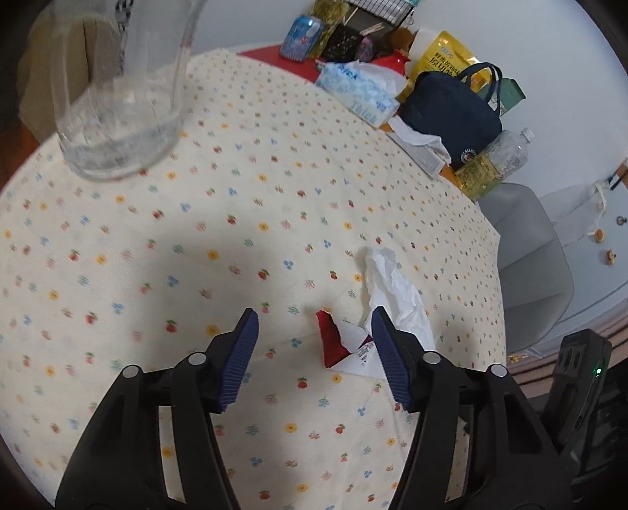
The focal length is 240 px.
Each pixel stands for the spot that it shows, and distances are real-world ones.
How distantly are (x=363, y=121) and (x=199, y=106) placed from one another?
0.865 ft

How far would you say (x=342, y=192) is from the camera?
0.798 feet

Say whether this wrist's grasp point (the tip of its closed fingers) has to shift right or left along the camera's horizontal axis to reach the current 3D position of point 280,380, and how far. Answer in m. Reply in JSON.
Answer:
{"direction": "left", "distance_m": 0.021}

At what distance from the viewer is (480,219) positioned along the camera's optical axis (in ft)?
1.384

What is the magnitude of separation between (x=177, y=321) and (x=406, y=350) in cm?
12.4

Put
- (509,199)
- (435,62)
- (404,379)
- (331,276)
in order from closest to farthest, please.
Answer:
1. (404,379)
2. (331,276)
3. (435,62)
4. (509,199)

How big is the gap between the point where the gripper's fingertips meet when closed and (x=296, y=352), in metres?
0.038

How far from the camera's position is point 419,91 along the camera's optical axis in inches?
16.66

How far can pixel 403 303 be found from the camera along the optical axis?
18.3cm

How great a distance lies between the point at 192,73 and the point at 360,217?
1.001 ft

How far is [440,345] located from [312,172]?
22.3 centimetres

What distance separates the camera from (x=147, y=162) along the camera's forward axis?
15.0 centimetres

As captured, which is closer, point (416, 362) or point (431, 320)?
point (416, 362)

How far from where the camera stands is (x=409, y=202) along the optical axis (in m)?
0.302

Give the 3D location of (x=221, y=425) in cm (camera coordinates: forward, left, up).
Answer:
(10.6, 5.4, -10.1)

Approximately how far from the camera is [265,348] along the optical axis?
0.142 meters

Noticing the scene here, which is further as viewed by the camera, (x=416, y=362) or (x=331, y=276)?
(x=331, y=276)

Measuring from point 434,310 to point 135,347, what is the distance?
26.5 centimetres

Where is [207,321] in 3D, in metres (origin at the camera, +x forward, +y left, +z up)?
(0.133, 0.065, -0.043)

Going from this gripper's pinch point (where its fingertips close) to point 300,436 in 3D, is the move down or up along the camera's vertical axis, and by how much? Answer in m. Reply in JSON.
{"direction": "down", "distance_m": 0.084}

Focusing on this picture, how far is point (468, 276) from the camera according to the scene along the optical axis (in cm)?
30.1

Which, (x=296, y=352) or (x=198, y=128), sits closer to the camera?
(x=296, y=352)

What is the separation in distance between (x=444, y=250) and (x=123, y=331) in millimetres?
349

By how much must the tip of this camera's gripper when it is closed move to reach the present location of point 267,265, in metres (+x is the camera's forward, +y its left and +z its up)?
(0.039, 0.033, 0.025)

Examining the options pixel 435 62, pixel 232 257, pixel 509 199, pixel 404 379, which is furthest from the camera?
pixel 509 199

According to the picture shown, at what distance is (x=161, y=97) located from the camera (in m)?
0.122

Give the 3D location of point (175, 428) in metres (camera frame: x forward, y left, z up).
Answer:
(0.041, 0.035, -0.045)
